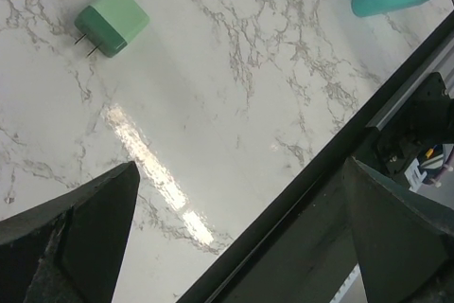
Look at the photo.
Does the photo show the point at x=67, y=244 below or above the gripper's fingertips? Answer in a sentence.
The point at x=67, y=244 appears below the gripper's fingertips in the photo.
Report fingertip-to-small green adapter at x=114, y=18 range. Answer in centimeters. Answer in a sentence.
I'd put it at 20.4 centimeters.
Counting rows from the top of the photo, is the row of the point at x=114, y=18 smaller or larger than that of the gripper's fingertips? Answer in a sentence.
The row number is smaller for the point at x=114, y=18.
